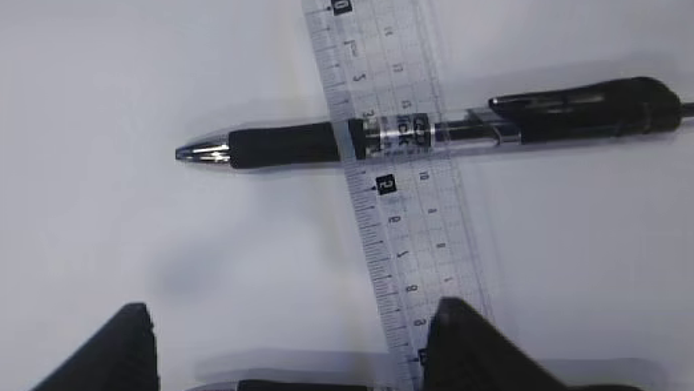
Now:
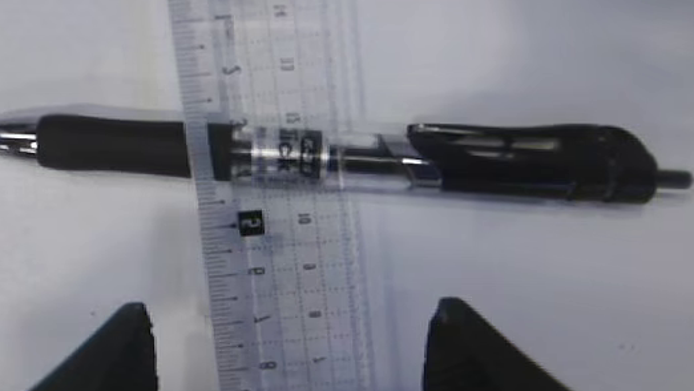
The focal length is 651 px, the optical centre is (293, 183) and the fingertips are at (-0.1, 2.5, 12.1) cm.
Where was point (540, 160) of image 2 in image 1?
[591, 109]
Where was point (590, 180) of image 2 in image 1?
[632, 119]
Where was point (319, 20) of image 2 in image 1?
[416, 34]
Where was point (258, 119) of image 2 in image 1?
[382, 108]
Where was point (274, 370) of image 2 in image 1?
[416, 291]
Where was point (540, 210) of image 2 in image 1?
[598, 151]
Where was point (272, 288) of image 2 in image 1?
[407, 230]
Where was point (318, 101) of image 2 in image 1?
[423, 90]
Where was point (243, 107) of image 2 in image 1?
[370, 102]
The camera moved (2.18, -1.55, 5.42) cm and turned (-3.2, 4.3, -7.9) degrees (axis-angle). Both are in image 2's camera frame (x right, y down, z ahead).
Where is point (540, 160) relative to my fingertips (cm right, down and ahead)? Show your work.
Same point in image 1: (591, 109)
Lens distortion: small
With the camera's turn undone = (591, 109) rotated by (3.2, -4.3, 7.9) degrees = (545, 112)
Disparity in y = 112 - 160 = -48 px
Pixels from centre = 112 - 183 = -71 px
Depth = (focal length × move down - pixels from centre × move ahead) / disparity = (651 × (-1.55) - (-71) × 5.42) / (-48) = (-1009.05 - (-384.82)) / (-48) = -624.23 / (-48) = 13.0 cm
Right of the camera = (x - centre x) × depth / focal length = (540 - 293) × 13.0 / 651 = 4.9 cm
Down from the camera = (y - centre y) × depth / focal length = (160 - 183) × 13.0 / 651 = -0.5 cm
Offset = (right, down, depth) - fingertips = (4.9, -0.5, 13.0) - (-0.1, 2.5, 12.1) = (5.0, -3.0, 0.9) cm
Would the fingertips close on that exact spot? no
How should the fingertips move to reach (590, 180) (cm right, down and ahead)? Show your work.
Same point in image 1: (632, 119)
Lens distortion: small
With the camera's turn undone = (632, 119) rotated by (3.2, -4.3, 7.9) degrees = (582, 128)
Disparity in y = 128 - 180 = -52 px
Pixels from centre = 128 - 183 = -55 px
Depth = (focal length × move down - pixels from centre × move ahead) / disparity = (651 × (-1.55) - (-55) × 5.42) / (-52) = (-1009.05 - (-298.1)) / (-52) = -710.95 / (-52) = 13.7 cm
Right of the camera = (x - centre x) × depth / focal length = (590 - 293) × 13.7 / 651 = 6.3 cm
Down from the camera = (y - centre y) × depth / focal length = (180 - 183) × 13.7 / 651 = -0.1 cm
Offset = (right, down, depth) - fingertips = (6.3, -0.1, 13.7) - (-0.1, 2.5, 12.1) = (6.4, -2.6, 1.6) cm
Would the fingertips close on that exact spot? no
